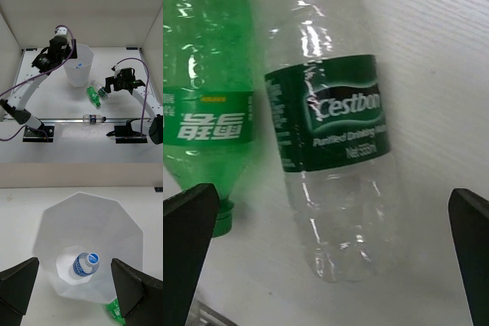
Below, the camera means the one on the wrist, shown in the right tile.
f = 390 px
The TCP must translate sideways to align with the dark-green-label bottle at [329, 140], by 0.003 metres left.
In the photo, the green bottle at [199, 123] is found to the left of the gripper.
